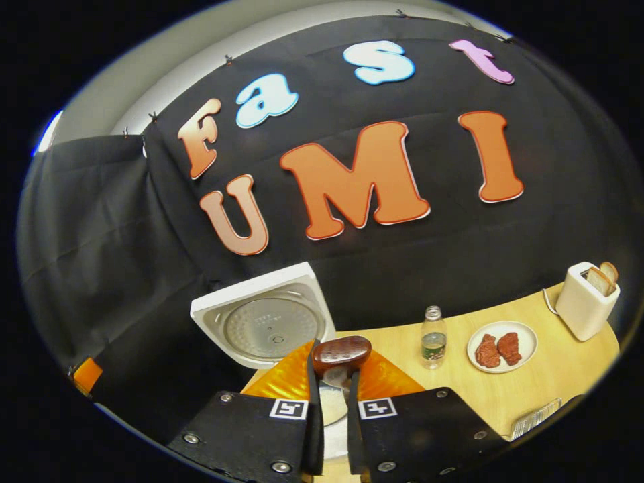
Query: Can you see whether the small bottle at x=433, y=337 or the spot at x=376, y=144 is farther from the camera? Reply in plain English.
Result: When the small bottle at x=433, y=337 and the spot at x=376, y=144 are compared by camera distance, the farther is the spot at x=376, y=144.
Query: Let me know how far beyond the spot at x=255, y=331 the spot at x=296, y=165 sits along the viewing direction. (in mm) Reply in plain English.
Result: The depth gap between the spot at x=255, y=331 and the farther spot at x=296, y=165 is 245 millimetres.
Query: Tell me if the spot at x=228, y=168 is beyond 300 millimetres from the camera. Return a boolean.
Result: true
Query: depth of the spot at x=223, y=341
(in mm) Reply in plain English.
Result: From the lens, the spot at x=223, y=341 is about 321 millimetres away.
Query: So how far away from us is the spot at x=152, y=205 in this picture, in mm? Reply in plain English.
Result: In camera coordinates, the spot at x=152, y=205 has a depth of 766 millimetres.
Query: Any idea how far the small bottle at x=433, y=337 is from the spot at x=223, y=341, in mm? Reply in plain English.
Result: A straight line from the small bottle at x=433, y=337 to the spot at x=223, y=341 would be 429 millimetres long.
Query: What is the distance between the camera and the spot at x=359, y=259, in mm? Reply in plain English.
Result: From the look of it, the spot at x=359, y=259 is 649 millimetres from the camera.
